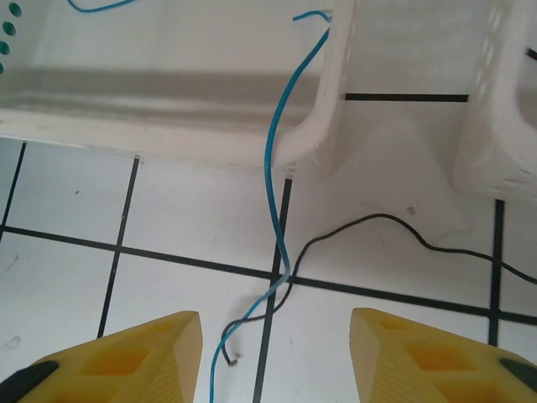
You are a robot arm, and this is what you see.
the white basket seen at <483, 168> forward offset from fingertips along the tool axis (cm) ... 5.0
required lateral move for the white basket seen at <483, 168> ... right
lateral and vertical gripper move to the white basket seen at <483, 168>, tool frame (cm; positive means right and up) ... [7.9, 2.9]
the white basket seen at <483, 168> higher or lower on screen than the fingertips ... higher
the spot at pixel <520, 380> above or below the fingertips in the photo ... below
